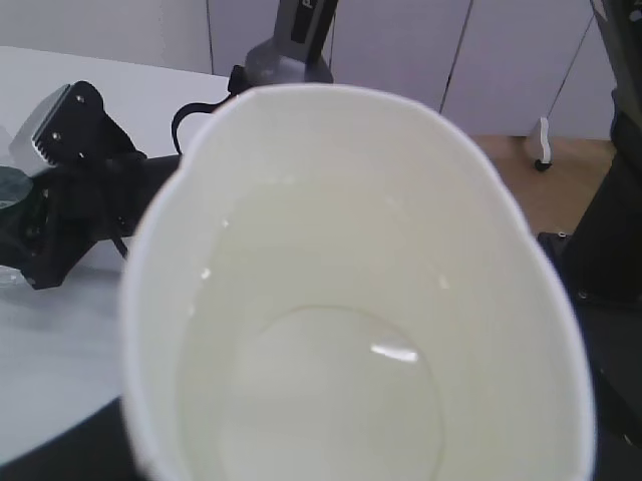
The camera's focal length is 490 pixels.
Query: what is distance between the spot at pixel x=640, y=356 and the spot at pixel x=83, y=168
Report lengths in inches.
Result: Looks like 17.0 inches.
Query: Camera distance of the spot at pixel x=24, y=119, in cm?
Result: It's about 56.7 centimetres away.
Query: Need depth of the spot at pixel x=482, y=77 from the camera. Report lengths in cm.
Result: Close to 186.3 centimetres.
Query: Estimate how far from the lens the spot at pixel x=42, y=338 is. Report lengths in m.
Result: The depth is 0.367 metres.
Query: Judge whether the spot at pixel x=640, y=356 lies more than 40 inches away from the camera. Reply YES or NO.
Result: NO
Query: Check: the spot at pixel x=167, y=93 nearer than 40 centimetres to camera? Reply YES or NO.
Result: NO
